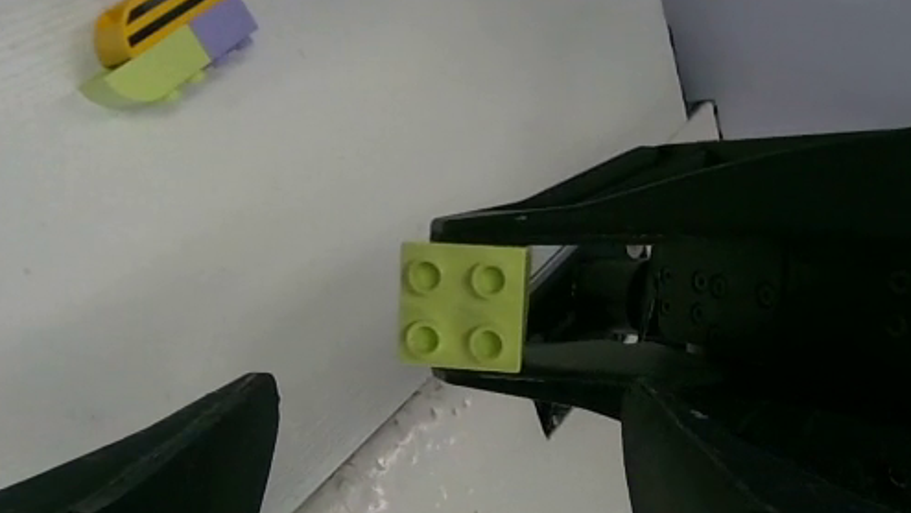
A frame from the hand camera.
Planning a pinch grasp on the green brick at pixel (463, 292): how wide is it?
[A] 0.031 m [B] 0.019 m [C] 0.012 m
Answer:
[A] 0.031 m
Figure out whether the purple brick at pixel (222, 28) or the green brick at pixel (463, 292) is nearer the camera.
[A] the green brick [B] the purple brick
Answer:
[A] the green brick
